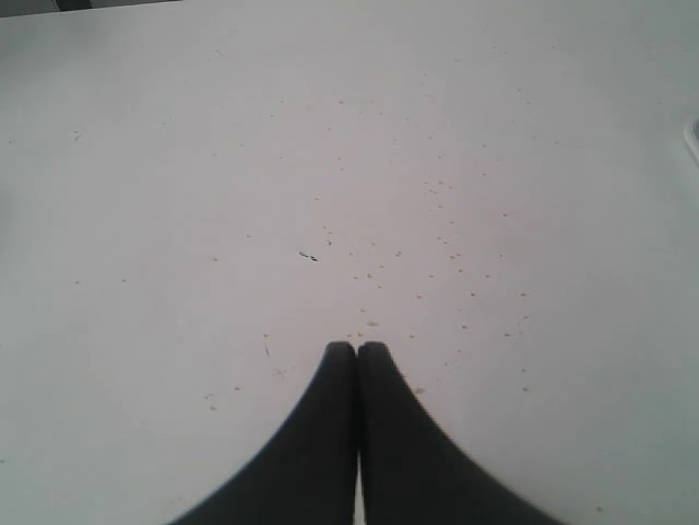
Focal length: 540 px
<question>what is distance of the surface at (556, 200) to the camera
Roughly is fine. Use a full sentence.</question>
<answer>In this image, the depth of the surface at (556, 200) is roughly 35 centimeters.</answer>
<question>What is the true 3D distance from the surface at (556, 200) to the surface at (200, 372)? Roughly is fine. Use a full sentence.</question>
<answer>The direct distance between the surface at (556, 200) and the surface at (200, 372) works out to 24 centimeters.</answer>
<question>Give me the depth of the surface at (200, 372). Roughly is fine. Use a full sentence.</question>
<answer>As far as I can tell, the surface at (200, 372) is 27 centimeters from the camera.</answer>
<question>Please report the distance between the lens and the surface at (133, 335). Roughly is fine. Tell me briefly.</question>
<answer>The surface at (133, 335) is at a depth of 30 centimeters.</answer>
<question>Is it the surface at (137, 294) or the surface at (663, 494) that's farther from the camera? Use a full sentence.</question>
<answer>Of the pair the surface at (137, 294) and the surface at (663, 494), the one farther out is the surface at (137, 294).</answer>
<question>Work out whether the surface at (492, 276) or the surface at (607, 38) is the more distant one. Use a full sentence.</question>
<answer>Comparing the surface at (492, 276) with the surface at (607, 38), the object at greater depth is the surface at (607, 38).</answer>
